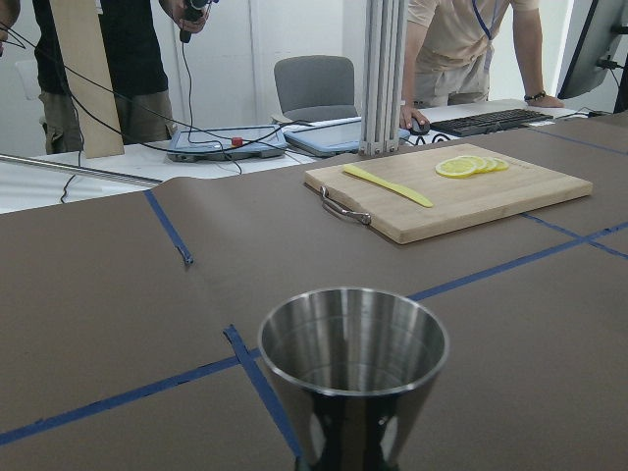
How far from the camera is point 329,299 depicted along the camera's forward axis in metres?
0.221

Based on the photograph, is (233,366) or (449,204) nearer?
(233,366)

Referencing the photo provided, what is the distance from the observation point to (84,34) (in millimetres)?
1052

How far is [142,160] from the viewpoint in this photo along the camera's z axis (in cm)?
113.8

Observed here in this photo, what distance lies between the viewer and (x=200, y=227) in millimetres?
544

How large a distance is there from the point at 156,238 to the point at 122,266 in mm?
64

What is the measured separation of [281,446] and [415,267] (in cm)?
24.3

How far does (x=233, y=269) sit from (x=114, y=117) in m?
0.872

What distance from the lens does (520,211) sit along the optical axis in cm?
57.1

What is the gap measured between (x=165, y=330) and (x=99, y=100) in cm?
93.9

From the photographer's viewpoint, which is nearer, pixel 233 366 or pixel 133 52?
pixel 233 366

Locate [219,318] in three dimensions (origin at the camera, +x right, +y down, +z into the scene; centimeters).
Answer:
(-8.0, 6.8, 38.4)

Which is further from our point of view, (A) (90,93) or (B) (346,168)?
(A) (90,93)

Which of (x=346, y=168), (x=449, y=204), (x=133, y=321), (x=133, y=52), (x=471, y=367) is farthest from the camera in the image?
(x=133, y=52)

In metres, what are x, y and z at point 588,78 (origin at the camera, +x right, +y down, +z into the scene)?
(0.720, -0.419, 1.194)

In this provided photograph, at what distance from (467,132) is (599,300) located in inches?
40.33

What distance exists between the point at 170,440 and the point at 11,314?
214mm

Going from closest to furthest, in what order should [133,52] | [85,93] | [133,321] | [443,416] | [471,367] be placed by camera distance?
[443,416]
[471,367]
[133,321]
[85,93]
[133,52]

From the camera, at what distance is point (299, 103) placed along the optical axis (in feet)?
7.494

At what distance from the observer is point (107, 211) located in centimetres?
58.7

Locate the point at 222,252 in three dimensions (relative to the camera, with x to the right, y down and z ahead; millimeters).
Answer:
(-99, 16, 489)

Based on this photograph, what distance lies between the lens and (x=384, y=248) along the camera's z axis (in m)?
0.493

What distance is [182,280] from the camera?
439 mm
